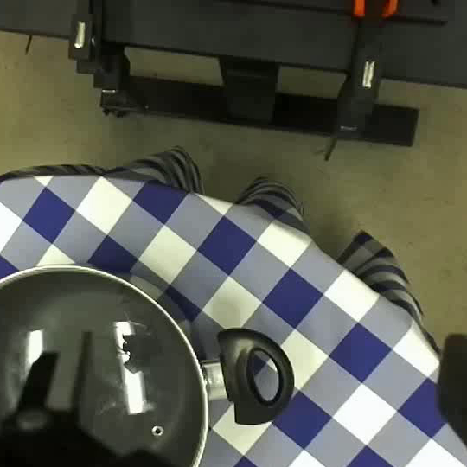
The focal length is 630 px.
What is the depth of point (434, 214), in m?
1.284
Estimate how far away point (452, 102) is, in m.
1.258
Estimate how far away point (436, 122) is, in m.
1.267
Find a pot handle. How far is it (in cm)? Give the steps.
Location: (241, 342)
Edge pixels: (248, 329), (267, 422)
Apparent size = √((267 − 248)² + (422 − 329)²) = 95 px
Real size ≈ 7.8 cm
Distance from the camera = focal length × real size ÷ apparent size = 630 × 7.8 ÷ 95 = 51.7 cm
